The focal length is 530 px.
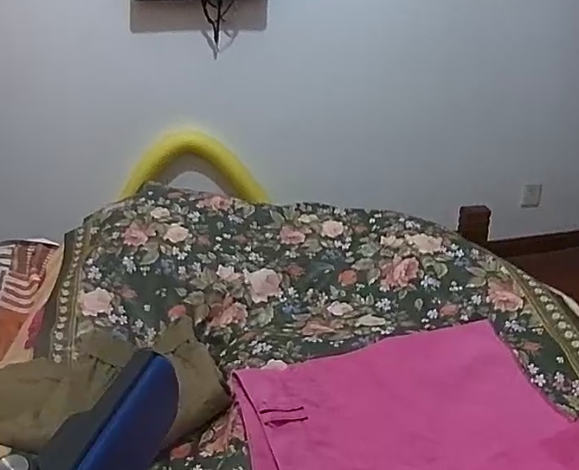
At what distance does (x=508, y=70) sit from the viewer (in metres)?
1.622

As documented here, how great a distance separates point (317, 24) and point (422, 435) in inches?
51.01

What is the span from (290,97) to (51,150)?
75.0cm

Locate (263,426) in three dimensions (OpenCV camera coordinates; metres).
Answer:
(-0.027, 0.166, 0.445)

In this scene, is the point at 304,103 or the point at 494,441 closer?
the point at 494,441

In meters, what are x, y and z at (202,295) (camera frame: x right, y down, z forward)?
(-0.125, 0.086, 0.751)

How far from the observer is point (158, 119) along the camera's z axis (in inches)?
59.61

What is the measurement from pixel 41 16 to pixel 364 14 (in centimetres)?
96.7

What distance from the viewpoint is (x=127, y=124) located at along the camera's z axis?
1.504m

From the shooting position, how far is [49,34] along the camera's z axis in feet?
4.448

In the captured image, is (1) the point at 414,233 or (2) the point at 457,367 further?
(1) the point at 414,233

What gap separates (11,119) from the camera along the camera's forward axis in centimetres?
142.9

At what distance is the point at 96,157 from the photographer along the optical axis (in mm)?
1526

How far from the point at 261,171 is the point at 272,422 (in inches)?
48.67

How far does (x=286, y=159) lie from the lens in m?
1.632

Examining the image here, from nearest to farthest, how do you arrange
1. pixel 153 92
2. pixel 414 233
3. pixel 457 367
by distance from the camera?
1. pixel 457 367
2. pixel 414 233
3. pixel 153 92

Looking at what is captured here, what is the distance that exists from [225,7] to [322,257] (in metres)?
0.939

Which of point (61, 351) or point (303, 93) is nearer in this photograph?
point (61, 351)

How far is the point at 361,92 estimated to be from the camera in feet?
5.184

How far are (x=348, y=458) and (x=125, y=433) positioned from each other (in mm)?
376

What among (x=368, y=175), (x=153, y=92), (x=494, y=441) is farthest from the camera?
(x=368, y=175)

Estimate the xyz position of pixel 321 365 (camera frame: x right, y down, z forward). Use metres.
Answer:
(0.030, 0.133, 0.532)

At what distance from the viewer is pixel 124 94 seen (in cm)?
146.8
